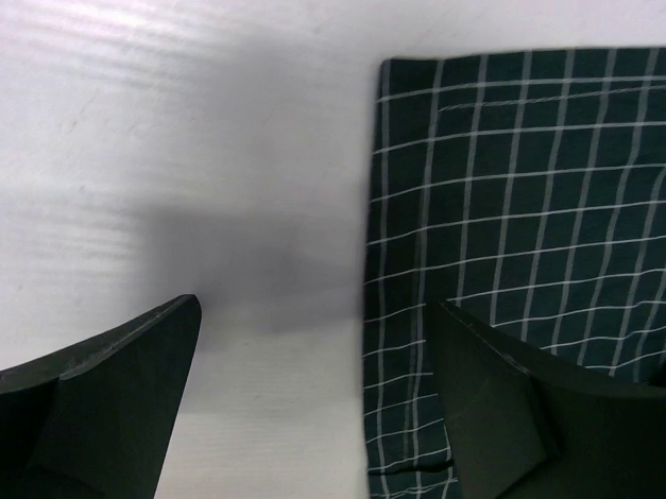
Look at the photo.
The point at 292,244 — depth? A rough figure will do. Around 15 cm
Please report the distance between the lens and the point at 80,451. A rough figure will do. Around 8 cm
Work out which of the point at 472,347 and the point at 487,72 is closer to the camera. The point at 472,347
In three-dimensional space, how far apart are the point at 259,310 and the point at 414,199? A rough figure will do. Around 7 cm
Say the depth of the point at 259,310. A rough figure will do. Around 16 cm
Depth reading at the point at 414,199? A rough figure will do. Around 15 cm
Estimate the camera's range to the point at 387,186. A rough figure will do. Around 14 cm
